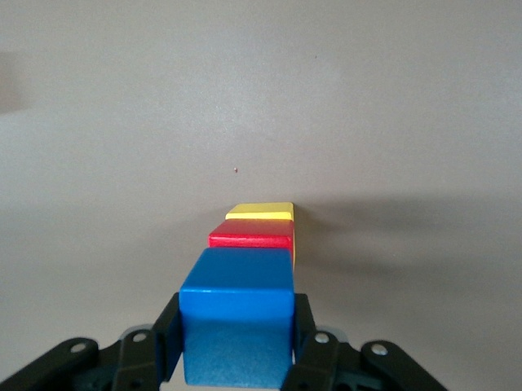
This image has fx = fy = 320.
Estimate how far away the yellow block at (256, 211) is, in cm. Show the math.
Actual size ≈ 4.9 cm
Edges: (228, 211), (293, 211)
Size in the image = 293 - 228 = 65 px
Depth = focal length × actual size / size in the image = 320 × 4.9 / 65 = 24.1 cm
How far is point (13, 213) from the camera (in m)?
0.307
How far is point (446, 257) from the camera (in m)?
0.265
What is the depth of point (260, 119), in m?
0.267
